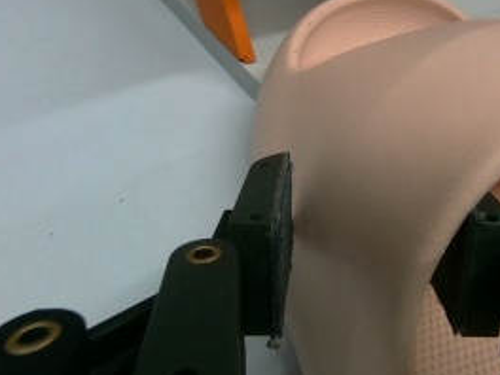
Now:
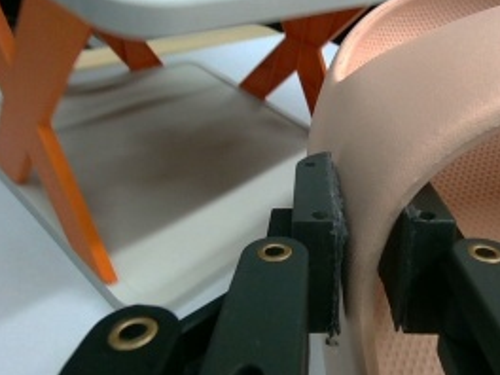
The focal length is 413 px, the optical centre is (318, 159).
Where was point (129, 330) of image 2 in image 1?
on the gripper
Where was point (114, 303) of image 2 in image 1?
[247, 85]
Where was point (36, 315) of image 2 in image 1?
[167, 87]
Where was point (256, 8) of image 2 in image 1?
out of view
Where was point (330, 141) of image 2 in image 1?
moved
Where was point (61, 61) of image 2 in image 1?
out of view
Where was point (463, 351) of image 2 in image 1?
on the gripper
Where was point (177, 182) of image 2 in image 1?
out of view
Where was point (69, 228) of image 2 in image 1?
out of view
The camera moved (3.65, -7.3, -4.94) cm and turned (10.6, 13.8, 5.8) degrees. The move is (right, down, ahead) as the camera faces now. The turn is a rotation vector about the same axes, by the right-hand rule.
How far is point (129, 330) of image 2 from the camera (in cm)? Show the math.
Same point in image 1: it moves with the camera, so can't triangulate
Depth by eye ≈ 5.8 cm
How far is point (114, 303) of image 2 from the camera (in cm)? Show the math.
Same point in image 1: (247, 85)
Lens distortion: small
Without the rotation = (247, 85) rotated by (-10.6, -13.8, -5.8) degrees = (136, 173)
Shift in y = 173 - 303 = -130 px
Pixels from centre = 173 - 159 = 14 px
Depth = (focal length × move down - pixels from centre × move ahead) / shift = (413 × (-7.3) - 14 × (-4.94)) / (-130) = (-3014.9 - (-69.16)) / (-130) = -2945.74 / (-130) = 22.7 cm
